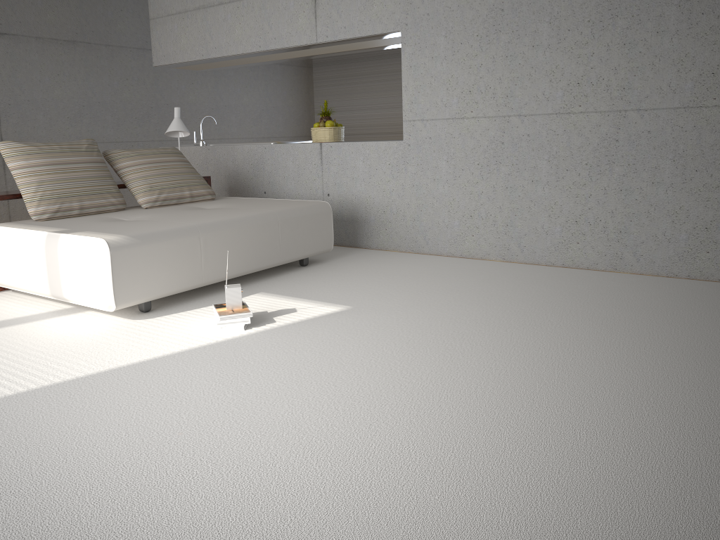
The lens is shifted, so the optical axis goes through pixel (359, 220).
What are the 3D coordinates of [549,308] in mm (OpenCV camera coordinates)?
(1143, 531, 3749)

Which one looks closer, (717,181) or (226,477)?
(226,477)

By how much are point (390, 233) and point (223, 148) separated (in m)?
2.31

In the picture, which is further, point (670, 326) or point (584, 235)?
point (584, 235)

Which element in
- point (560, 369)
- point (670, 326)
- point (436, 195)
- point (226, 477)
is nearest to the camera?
point (226, 477)

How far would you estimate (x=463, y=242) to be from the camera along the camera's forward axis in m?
5.33

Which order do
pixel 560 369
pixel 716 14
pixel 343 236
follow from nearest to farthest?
1. pixel 560 369
2. pixel 716 14
3. pixel 343 236

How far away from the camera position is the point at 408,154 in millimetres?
5538

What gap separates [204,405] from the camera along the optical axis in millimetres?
2531

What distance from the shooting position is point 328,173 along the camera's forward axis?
20.0ft

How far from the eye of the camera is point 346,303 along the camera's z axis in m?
4.01

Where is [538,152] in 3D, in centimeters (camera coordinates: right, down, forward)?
(139, -53, 486)

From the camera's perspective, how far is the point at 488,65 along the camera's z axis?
5002mm

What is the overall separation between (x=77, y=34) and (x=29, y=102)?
106 centimetres

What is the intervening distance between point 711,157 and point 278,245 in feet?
10.2

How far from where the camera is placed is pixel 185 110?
891cm

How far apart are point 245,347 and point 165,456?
3.61ft

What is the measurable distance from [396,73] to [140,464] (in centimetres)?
883

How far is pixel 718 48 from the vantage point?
4.08m

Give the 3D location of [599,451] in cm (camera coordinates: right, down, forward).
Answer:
(80, 77, 207)

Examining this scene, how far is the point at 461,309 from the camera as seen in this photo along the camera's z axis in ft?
12.4

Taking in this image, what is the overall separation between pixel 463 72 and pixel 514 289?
6.33 ft

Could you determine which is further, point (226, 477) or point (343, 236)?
point (343, 236)
